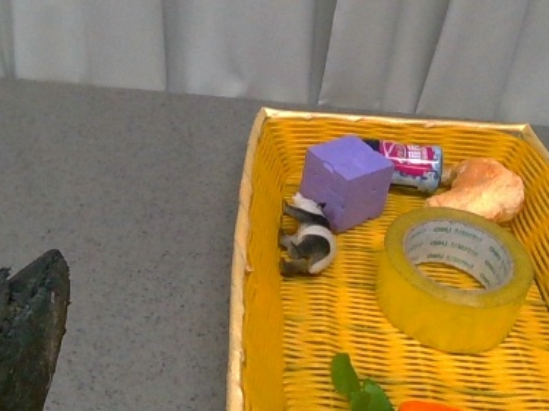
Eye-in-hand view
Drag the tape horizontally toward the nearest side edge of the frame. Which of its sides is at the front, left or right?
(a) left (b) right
b
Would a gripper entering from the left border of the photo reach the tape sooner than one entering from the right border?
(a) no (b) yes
a
